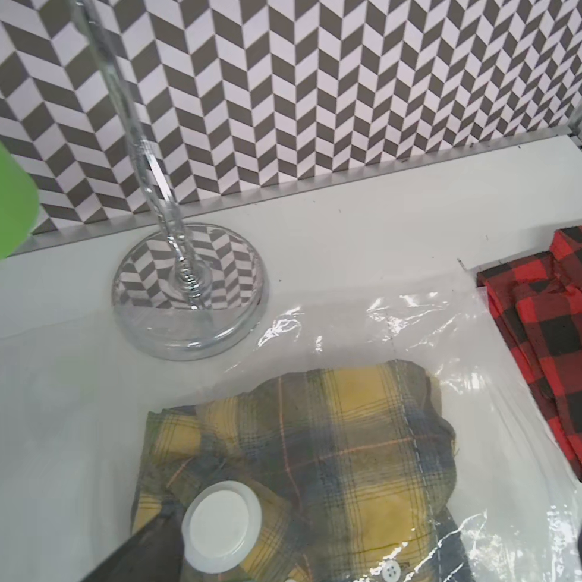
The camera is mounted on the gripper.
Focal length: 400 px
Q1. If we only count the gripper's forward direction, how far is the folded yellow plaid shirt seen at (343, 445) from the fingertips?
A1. 15.1 centimeters.

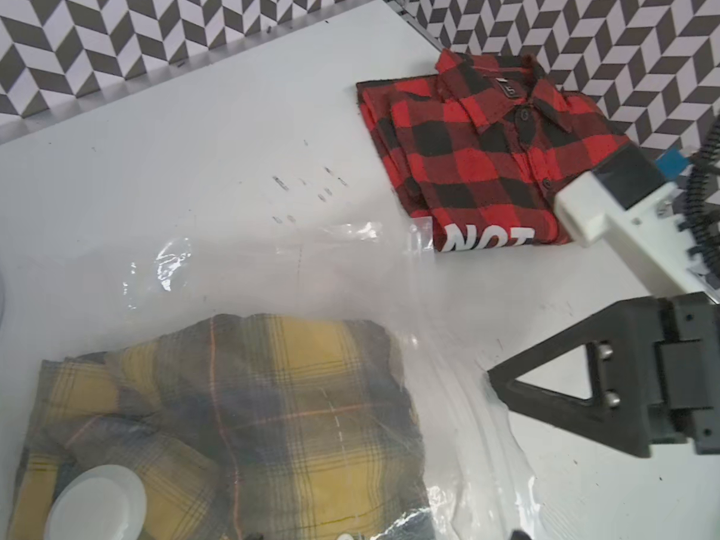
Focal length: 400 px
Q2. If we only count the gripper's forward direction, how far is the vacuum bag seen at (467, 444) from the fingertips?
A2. 18.3 centimeters.

